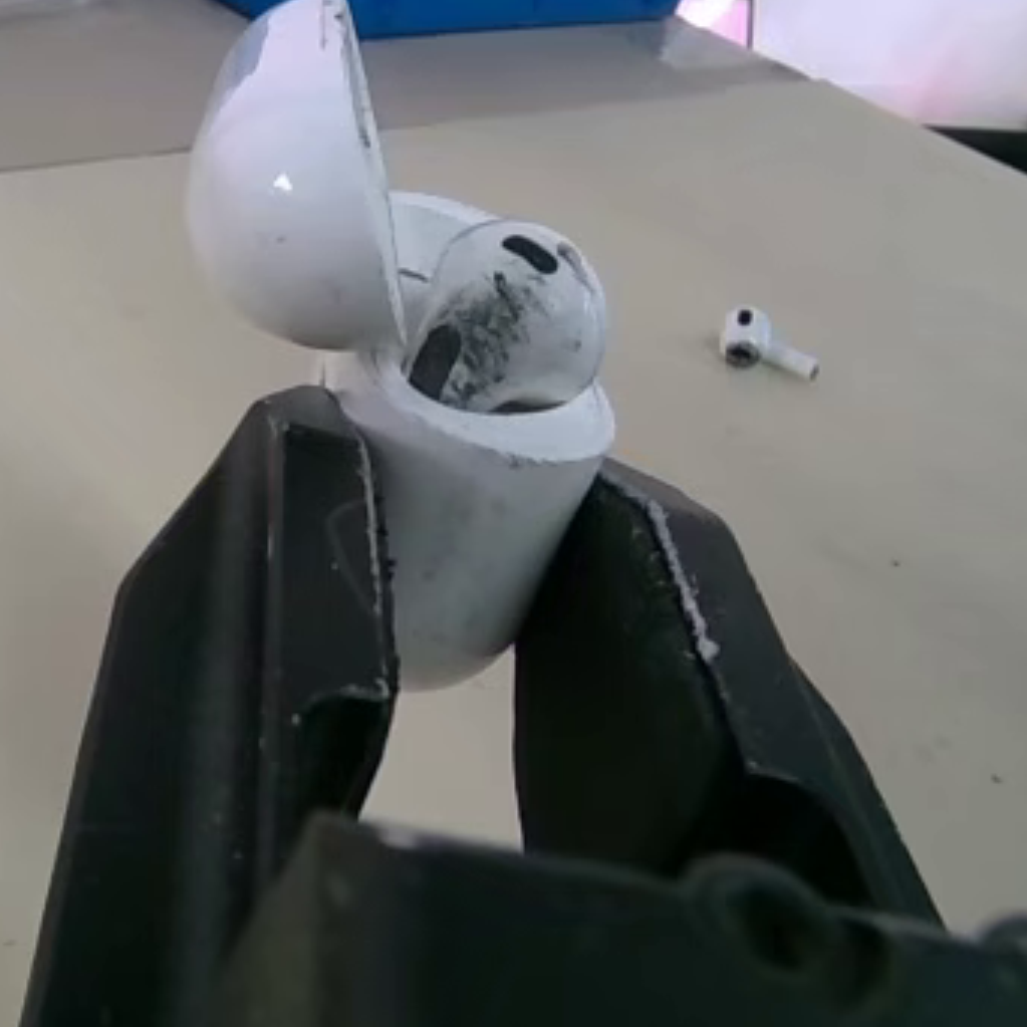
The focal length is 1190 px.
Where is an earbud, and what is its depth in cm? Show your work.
Pixel: (510, 341)
Opposite edges: (505, 221), (505, 411)
Size in pixels = 411 - 221 = 190 px
Actual size ~ 1.3 cm
Distance from the camera = focal length * actual size / size in pixels = 1190 * 1.3 / 190 = 8.1 cm
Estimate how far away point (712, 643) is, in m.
0.068
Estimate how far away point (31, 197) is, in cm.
31.0
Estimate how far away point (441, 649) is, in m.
0.085
